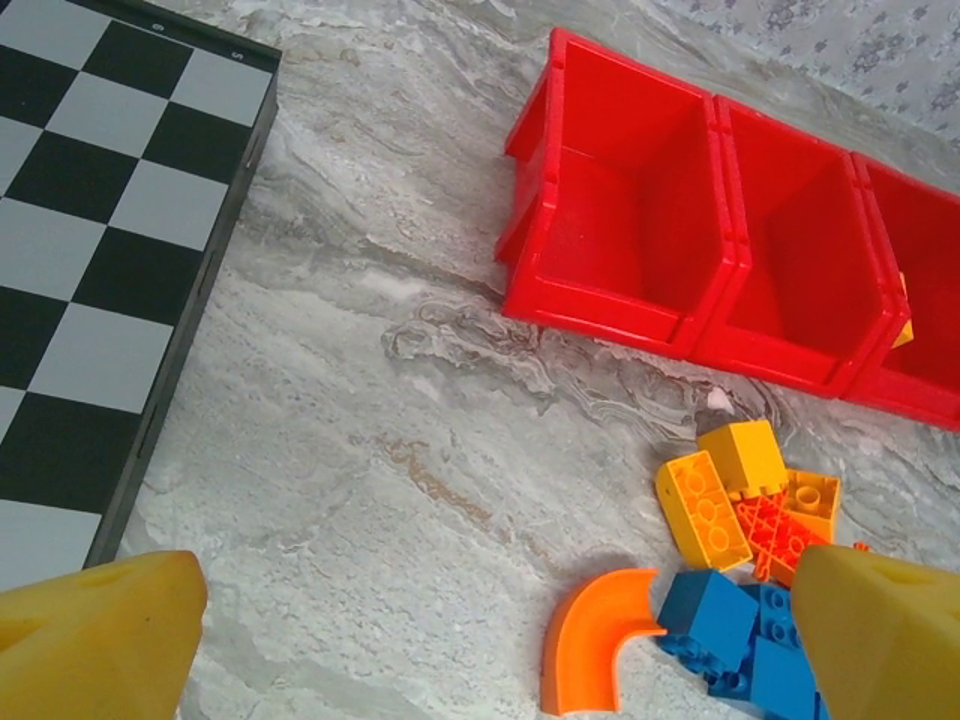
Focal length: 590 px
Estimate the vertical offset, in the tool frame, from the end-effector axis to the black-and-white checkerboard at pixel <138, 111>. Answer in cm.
Up by 5.9 cm.
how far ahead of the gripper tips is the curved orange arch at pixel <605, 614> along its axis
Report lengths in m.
0.141 m.
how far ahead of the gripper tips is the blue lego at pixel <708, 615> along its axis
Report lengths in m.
0.141 m.
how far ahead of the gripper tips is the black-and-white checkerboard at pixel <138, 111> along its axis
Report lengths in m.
0.236 m.
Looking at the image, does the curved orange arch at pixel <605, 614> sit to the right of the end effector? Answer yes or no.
Yes.
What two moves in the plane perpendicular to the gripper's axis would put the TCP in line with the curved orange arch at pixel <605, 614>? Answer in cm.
Right by 5.6 cm, down by 16.9 cm.
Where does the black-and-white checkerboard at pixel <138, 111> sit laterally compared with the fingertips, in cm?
Left by 17.3 cm.
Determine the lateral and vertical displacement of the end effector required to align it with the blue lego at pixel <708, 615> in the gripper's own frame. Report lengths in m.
Right by 0.108 m, down by 0.169 m.
